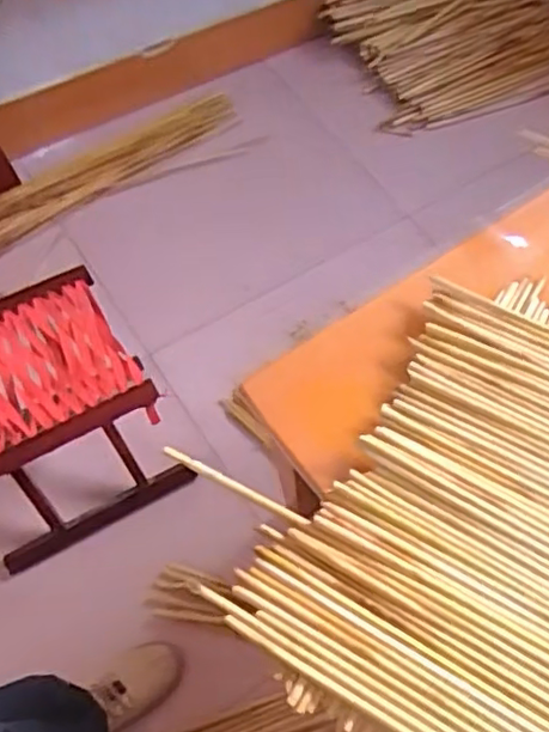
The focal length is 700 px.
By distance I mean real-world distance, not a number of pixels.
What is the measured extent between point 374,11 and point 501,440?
121.0 centimetres

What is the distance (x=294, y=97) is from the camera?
1597 mm

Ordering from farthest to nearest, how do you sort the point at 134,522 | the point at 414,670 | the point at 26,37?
the point at 26,37 → the point at 134,522 → the point at 414,670

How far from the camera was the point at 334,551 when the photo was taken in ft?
2.210

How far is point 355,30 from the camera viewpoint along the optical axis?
1593mm

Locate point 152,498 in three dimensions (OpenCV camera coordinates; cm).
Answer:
(-17.9, 21.0, 116.8)

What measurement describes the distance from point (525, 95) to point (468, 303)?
0.946 metres

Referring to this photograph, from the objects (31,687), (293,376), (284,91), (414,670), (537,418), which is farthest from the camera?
(284,91)

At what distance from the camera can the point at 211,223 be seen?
1482mm

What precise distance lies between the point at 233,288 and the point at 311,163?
335 millimetres

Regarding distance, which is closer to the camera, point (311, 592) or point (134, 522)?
point (311, 592)

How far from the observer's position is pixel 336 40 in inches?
63.17

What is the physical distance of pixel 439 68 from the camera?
1501 millimetres

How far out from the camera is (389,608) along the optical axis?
2.113 ft

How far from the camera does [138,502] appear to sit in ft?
3.849

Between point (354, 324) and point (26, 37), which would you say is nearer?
point (354, 324)

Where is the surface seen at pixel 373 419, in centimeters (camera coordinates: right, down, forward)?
(11.0, 5.7, 73.7)

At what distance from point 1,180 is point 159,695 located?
3.182 feet

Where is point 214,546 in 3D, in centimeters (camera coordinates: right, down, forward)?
(-7.9, 27.5, 110.2)

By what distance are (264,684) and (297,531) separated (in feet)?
1.475

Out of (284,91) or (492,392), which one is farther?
(284,91)

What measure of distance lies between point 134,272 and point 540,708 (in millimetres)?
1104

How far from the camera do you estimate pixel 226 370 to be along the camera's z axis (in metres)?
1.277
